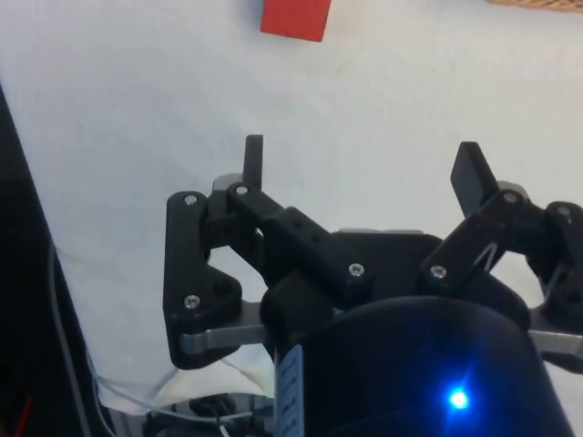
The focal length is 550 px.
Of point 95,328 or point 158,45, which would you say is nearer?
point 158,45

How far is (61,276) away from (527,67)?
1.869 ft

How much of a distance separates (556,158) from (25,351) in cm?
98.3

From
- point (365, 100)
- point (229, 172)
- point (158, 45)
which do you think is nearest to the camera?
point (158, 45)

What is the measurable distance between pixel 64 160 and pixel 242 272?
234 mm

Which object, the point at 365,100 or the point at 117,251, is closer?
the point at 365,100

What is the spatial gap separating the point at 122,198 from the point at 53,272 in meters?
0.16

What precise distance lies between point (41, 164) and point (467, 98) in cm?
42.4

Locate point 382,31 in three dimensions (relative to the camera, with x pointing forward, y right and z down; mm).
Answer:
(478, 76, -169)

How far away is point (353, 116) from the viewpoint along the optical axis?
20.90 inches

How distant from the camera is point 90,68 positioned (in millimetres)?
498

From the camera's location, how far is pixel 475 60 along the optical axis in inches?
19.57

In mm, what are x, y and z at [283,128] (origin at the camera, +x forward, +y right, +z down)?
(539, -9, -97)

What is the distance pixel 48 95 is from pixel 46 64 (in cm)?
3.1

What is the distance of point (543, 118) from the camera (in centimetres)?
53.6

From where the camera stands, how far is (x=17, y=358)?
105.7 cm

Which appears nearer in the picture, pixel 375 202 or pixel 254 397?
pixel 375 202

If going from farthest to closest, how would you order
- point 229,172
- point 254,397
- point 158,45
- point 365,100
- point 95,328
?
1. point 254,397
2. point 95,328
3. point 229,172
4. point 365,100
5. point 158,45

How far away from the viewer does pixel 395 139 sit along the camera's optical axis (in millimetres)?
549

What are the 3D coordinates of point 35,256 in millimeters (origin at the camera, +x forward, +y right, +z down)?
(1222, -565, 61)

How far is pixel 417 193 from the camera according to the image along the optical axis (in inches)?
23.31

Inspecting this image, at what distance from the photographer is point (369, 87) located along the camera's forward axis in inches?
20.16

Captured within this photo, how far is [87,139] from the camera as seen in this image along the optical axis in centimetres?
54.6
